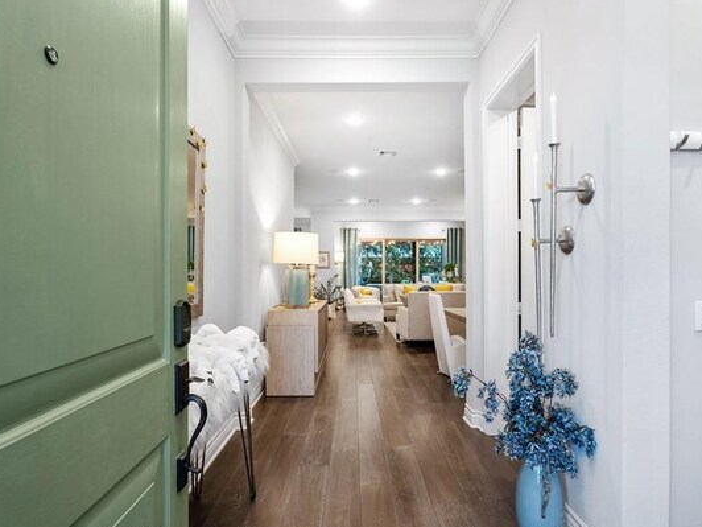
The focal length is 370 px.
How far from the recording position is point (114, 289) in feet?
2.13

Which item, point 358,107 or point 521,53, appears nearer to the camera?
point 521,53

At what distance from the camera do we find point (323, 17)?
2544mm

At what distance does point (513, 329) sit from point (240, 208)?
7.22 ft

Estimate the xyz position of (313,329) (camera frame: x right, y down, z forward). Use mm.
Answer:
(-345, 609, 3408)

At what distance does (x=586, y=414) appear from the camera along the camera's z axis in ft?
4.86

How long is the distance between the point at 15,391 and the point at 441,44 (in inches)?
123

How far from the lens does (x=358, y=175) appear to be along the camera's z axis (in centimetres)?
662

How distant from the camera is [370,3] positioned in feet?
7.84

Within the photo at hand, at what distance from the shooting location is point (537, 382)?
1.52 m

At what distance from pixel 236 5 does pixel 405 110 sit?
198 cm

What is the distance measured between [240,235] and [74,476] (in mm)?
2443

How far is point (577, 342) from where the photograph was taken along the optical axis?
1552 mm

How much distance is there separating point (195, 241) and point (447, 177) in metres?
5.66

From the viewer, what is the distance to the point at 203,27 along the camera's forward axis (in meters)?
2.25

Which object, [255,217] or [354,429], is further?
[255,217]

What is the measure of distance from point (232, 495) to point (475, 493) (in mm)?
1257

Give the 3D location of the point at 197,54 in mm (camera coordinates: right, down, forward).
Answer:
(-880, -1191, 2150)

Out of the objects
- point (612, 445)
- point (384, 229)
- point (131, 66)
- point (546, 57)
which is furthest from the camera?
point (384, 229)

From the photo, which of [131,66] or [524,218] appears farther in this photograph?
[524,218]

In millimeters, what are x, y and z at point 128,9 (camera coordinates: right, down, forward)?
(-413, -470, 700)

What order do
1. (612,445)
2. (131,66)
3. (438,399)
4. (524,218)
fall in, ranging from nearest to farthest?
(131,66)
(612,445)
(524,218)
(438,399)

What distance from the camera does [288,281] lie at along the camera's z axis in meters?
3.63
